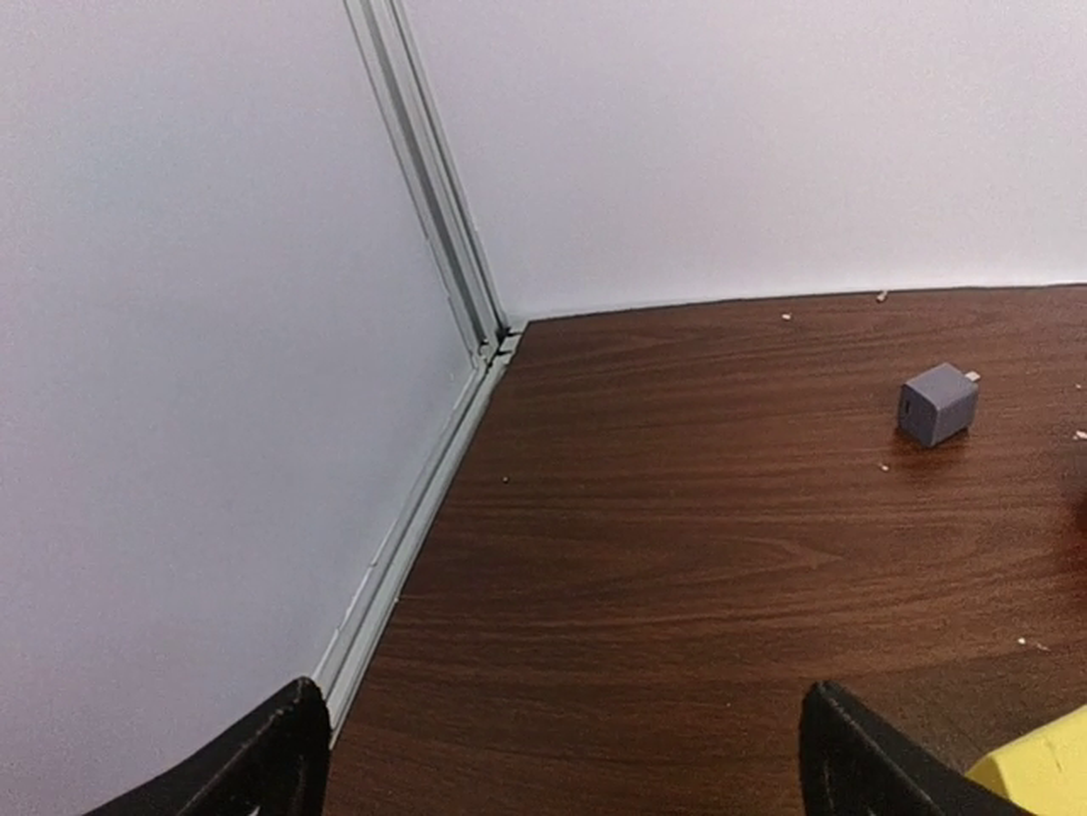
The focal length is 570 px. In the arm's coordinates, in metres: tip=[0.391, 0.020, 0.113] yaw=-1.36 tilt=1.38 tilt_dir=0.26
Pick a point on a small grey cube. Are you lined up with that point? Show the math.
Small grey cube: pixel (940, 405)
Where the gripper would land, going straight down: below the picture
Gap right in the picture ~ 0.168 m
Gap up in the picture ~ 0.152 m
Picture right, in the arm's axes = (cos(yaw), sin(yaw)) = (cos(-1.36), sin(-1.36)) = (0.209, -0.978)
Picture up, in the arm's axes = (-sin(yaw), cos(yaw)) = (0.978, 0.209)
Move = gap right * picture right + gap up * picture up = 0.168 * (0.209, -0.978) + 0.152 * (0.978, 0.209) = (0.184, -0.133) m
Target = tip + move = (0.391, 0.020) + (0.184, -0.133) = (0.575, -0.113) m
Length of the move = sqrt(0.184**2 + (-0.133)**2) = 0.227 m
Lined up (within 0.02 m)? 0.227 >= 0.02, so no
